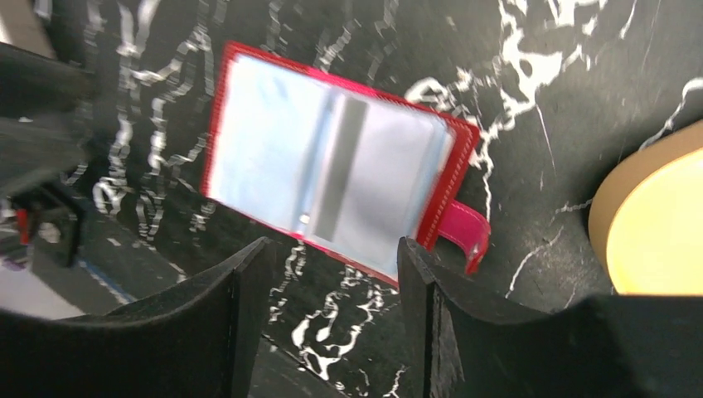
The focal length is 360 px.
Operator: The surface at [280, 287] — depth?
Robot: 25.6 centimetres
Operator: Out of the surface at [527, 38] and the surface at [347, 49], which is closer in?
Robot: the surface at [527, 38]
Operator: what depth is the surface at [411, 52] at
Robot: 18.5 centimetres
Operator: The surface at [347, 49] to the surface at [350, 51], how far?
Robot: 0.2 centimetres
